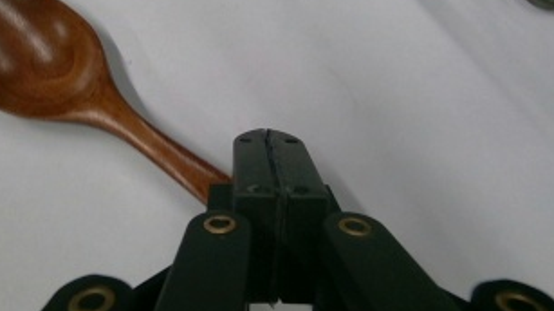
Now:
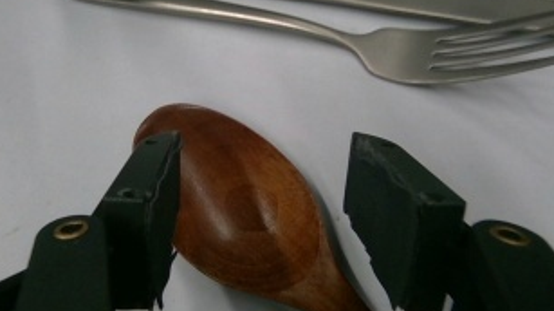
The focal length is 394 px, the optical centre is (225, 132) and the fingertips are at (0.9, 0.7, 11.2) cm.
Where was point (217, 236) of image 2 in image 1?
[21, 86]
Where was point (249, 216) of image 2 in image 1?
[52, 68]
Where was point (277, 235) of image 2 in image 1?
[72, 78]
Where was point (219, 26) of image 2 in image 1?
out of view
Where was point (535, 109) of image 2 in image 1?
out of view
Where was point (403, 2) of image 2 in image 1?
out of view
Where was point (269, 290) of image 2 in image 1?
[58, 113]
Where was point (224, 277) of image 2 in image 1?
[22, 112]
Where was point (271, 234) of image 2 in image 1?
[68, 78]
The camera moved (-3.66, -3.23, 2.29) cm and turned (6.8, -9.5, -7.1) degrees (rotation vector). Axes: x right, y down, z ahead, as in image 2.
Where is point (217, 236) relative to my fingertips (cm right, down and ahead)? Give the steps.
In image 1: (21, 86)
Lens distortion: small
With the camera's turn undone = (21, 86) rotated by (-6.8, 9.5, 7.1) degrees = (103, 115)
Shift in y = 115 − 236 = -121 px
Pixels from centre = 115 − 132 = -17 px
Depth = (focal length × move down − pixels from centre × move ahead) ÷ shift = (394 × (-3.23) − (-17) × 2.29) ÷ (-121) = (-1272.62 − (-38.93)) ÷ (-121) = -1233.69 ÷ (-121) = 10.2 cm
Right of the camera = (x − centre x) × depth ÷ focal length = (217 − 225) × 10.2 ÷ 394 = -0.2 cm
Down from the camera = (y − centre y) × depth ÷ focal length = (236 − 132) × 10.2 ÷ 394 = 2.7 cm
Offset = (right, down, depth) − fingertips = (-0.2, 2.7, 10.2) − (0.9, 0.7, 11.2) = (-1.1, 2.0, -1.0) cm
Between the fingers? maybe
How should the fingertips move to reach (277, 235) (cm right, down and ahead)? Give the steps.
In image 1: (72, 78)
Lens distortion: small
With the camera's turn undone = (72, 78) rotated by (-6.8, 9.5, 7.1) degrees = (149, 113)
Shift in x = 149 − 277 = -128 px
Pixels from centre = 149 − 225 = -76 px
Depth = (focal length × move right − pixels from centre × move ahead) ÷ shift = (394 × (-3.66) − (-76) × 2.29) ÷ (-128) = (-1442.04 − (-174.04)) ÷ (-128) = -1268 ÷ (-128) = 9.9 cm
Right of the camera = (x − centre x) × depth ÷ focal length = (277 − 225) × 9.9 ÷ 394 = 1.3 cm
Down from the camera = (y − centre y) × depth ÷ focal length = (235 − 132) × 9.9 ÷ 394 = 2.6 cm
Offset = (right, down, depth) − fingertips = (1.3, 2.6, 9.9) − (0.9, 0.7, 11.2) = (0.4, 1.9, -1.3) cm
Between the fingers? maybe
